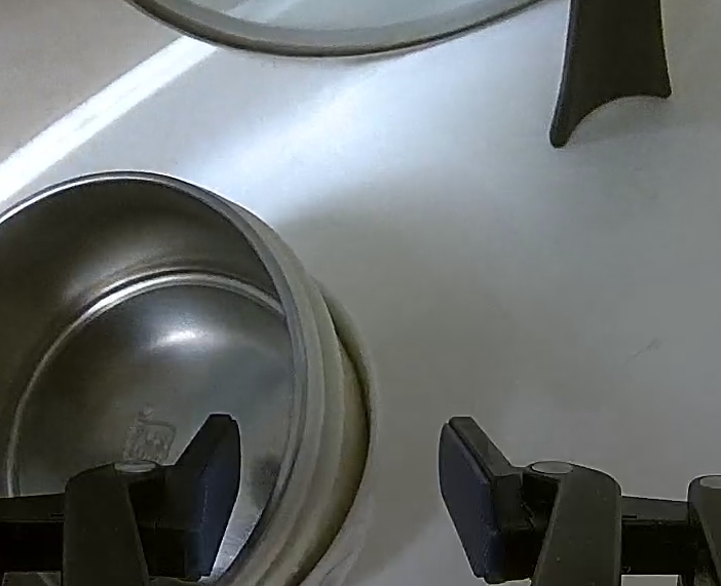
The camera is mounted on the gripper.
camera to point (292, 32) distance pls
approximately 31.1 cm
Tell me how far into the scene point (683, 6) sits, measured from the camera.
approximately 34.2 cm
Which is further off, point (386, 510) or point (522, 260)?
point (522, 260)
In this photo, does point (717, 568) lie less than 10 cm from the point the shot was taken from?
yes
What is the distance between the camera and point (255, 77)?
approximately 31.8 cm
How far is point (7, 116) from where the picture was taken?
approximately 26.6 cm
